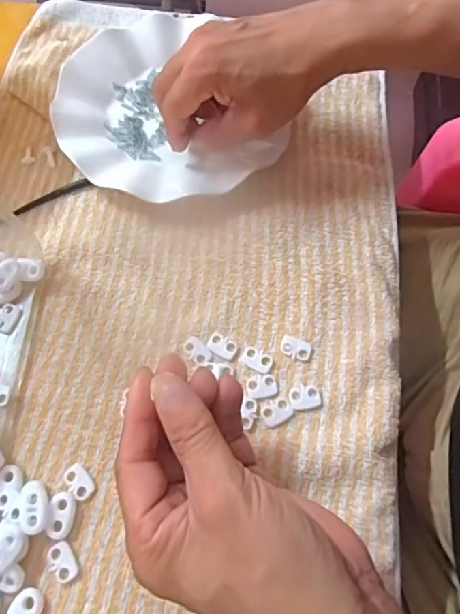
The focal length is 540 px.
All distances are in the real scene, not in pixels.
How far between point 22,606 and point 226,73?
309 mm

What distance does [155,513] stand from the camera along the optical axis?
0.260 m

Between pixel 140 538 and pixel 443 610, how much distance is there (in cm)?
21.4

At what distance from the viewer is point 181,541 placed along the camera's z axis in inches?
9.85

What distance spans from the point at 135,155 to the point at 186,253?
9.0cm

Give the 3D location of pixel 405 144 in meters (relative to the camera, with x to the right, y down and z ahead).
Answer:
(0.175, -0.172, 0.546)

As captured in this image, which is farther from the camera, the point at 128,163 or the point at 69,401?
the point at 128,163

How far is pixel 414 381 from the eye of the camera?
441mm

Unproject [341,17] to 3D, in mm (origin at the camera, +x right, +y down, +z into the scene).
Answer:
(68, -181, 313)

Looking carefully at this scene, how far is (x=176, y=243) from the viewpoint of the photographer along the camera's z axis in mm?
382

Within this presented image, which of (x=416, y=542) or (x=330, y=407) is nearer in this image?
(x=330, y=407)

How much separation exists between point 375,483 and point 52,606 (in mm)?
182

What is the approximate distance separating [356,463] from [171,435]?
4.73 inches

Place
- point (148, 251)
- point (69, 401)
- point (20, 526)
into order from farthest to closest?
1. point (148, 251)
2. point (69, 401)
3. point (20, 526)

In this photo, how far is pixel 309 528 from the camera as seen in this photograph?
0.244 meters

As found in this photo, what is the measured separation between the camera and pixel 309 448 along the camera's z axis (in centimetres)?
33.4

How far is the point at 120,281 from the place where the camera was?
1.210 ft

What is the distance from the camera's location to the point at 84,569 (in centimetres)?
31.4

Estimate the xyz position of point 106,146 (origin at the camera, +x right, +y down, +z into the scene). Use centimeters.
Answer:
(-9.7, -12.8, 39.6)

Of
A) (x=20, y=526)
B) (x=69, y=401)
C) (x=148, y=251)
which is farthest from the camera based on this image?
(x=148, y=251)

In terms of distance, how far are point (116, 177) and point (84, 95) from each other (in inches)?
3.44

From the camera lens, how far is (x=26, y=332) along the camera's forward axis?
13.90 inches
